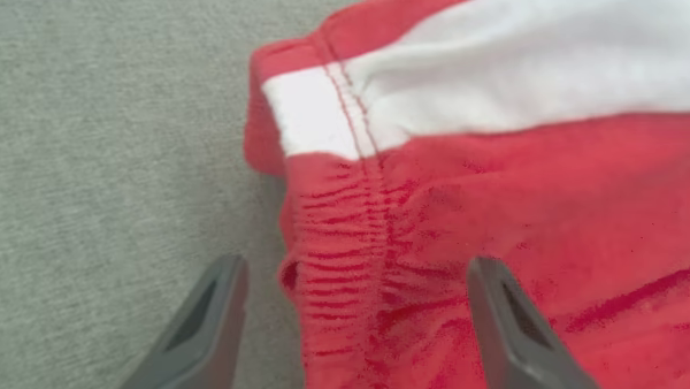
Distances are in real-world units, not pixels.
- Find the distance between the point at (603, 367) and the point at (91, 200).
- About 14.0 centimetres.
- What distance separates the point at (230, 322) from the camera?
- About 9.3 centimetres.
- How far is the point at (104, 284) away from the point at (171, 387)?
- About 7.0 centimetres.
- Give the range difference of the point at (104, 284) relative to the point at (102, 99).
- About -3.2 centimetres.
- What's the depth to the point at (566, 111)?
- About 11.3 centimetres.
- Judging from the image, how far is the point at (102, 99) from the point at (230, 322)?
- About 10.4 centimetres.
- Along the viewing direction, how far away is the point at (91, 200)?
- About 14.7 centimetres.
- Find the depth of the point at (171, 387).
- About 7.5 centimetres.
